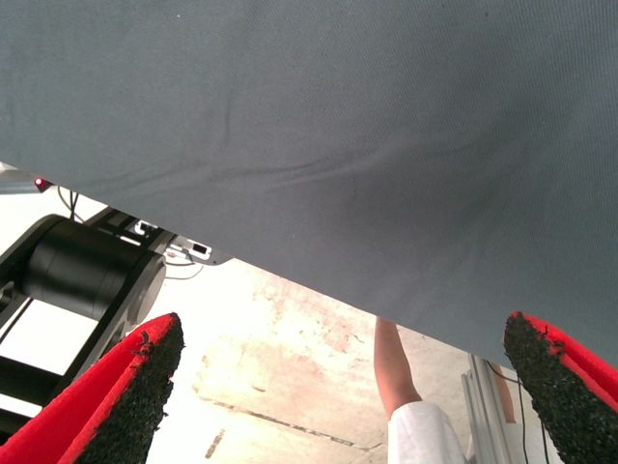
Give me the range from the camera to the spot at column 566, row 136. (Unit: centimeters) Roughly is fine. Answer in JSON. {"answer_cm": 18}
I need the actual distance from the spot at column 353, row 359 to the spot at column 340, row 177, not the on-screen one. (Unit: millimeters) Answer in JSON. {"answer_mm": 1584}
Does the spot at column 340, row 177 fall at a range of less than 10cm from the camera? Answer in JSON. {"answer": false}
